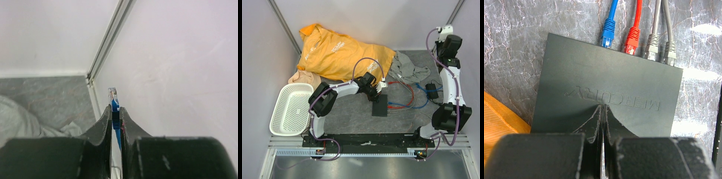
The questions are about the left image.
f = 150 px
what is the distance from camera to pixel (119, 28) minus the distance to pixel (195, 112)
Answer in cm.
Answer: Approximately 17 cm.
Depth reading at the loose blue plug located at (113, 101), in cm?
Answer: Approximately 15 cm.
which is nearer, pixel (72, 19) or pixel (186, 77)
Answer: Pixel (186, 77).
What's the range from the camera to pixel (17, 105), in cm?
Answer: Approximately 39 cm.
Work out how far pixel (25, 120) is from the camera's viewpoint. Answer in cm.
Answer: Approximately 39 cm.
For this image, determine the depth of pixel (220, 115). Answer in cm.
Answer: Approximately 21 cm.
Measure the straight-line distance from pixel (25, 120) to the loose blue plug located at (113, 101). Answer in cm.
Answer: Approximately 35 cm.
